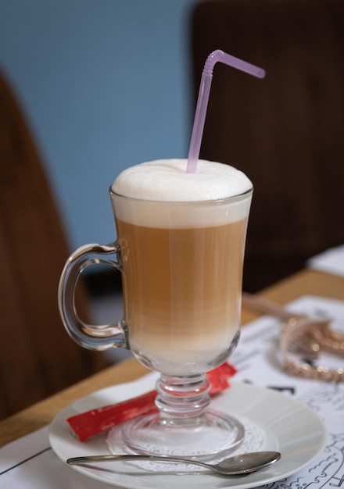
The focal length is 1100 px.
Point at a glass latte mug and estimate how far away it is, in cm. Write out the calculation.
Location: (173, 298)
Opposite edges: (169, 160), (176, 453)
Apparent span = sqrt((176 - 169)^2 + (453 - 160)^2) = 293 px
Physical span: about 15.6 cm
Depth = focal length * physical span / apparent span = 1100 * 15.6 / 293 = 58.6 cm
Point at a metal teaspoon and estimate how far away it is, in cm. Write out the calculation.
Location: (220, 467)
Opposite edges: (68, 459), (276, 461)
Apparent span = sqrt((276 - 68)^2 + (461 - 459)^2) = 208 px
Physical span: about 10.5 cm
Depth = focal length * physical span / apparent span = 1100 * 10.5 / 208 = 55.5 cm
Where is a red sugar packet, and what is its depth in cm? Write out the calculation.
Location: (136, 407)
Opposite edges: (72, 429), (236, 371)
Apparent span = sqrt((236 - 72)^2 + (429 - 371)^2) = 174 px
Physical span: about 9.7 cm
Depth = focal length * physical span / apparent span = 1100 * 9.7 / 174 = 61.3 cm
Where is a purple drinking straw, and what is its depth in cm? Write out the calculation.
Location: (205, 99)
Opposite edges: (186, 171), (230, 55)
Apparent span = sqrt((230 - 186)^2 + (171 - 55)^2) = 124 px
Physical span: about 6.6 cm
Depth = focal length * physical span / apparent span = 1100 * 6.6 / 124 = 58.5 cm
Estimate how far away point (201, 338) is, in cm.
58.9
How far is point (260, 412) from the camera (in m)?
0.626
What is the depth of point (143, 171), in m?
0.580
